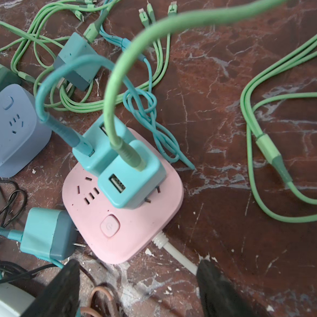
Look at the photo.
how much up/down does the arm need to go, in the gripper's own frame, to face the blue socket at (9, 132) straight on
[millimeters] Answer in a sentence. To line the gripper up with the blue socket at (9, 132) in its own frame, it must move 18 mm up.
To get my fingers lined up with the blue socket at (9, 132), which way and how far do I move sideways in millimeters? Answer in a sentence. To be in line with the blue socket at (9, 132), the fingertips should slide 151 mm left.
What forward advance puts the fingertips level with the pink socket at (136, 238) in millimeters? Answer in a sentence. The gripper's remaining advance to be level with the pink socket at (136, 238) is 46 mm.
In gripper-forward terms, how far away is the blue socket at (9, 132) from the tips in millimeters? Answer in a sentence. The along-axis distance from the fingertips to the blue socket at (9, 132) works out to 155 mm.
